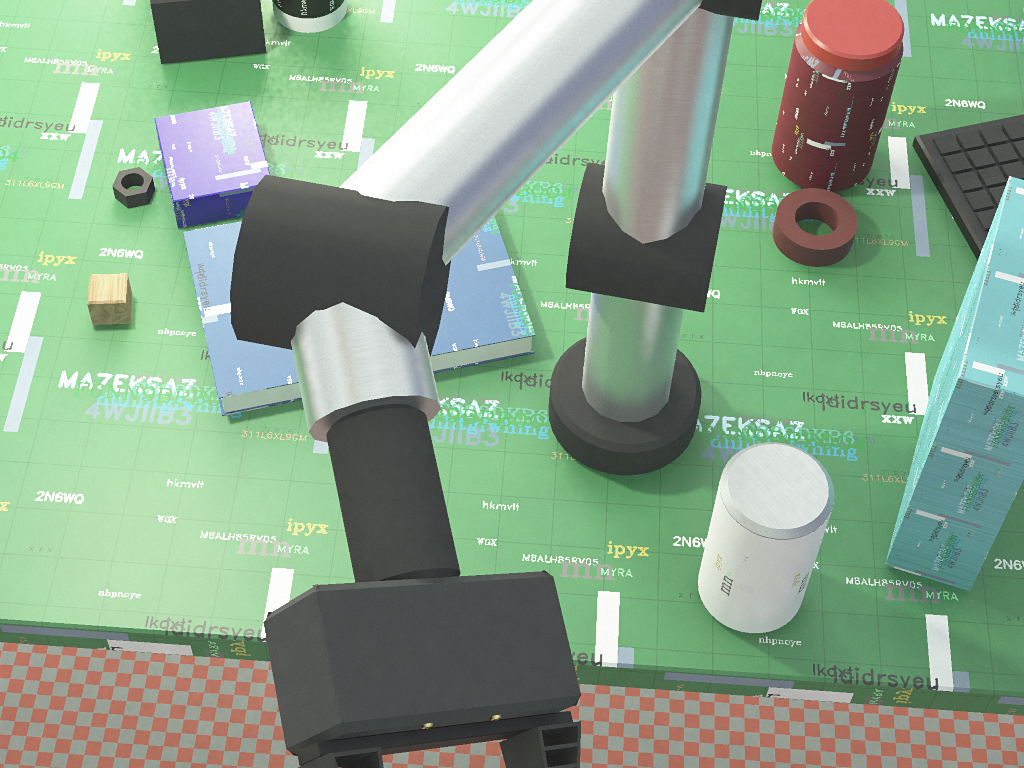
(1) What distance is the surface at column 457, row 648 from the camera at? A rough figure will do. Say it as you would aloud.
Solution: twenty-nine inches
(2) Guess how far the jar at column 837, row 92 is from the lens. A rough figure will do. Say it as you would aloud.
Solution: forty-nine inches
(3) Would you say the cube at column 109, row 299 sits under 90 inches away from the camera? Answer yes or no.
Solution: yes
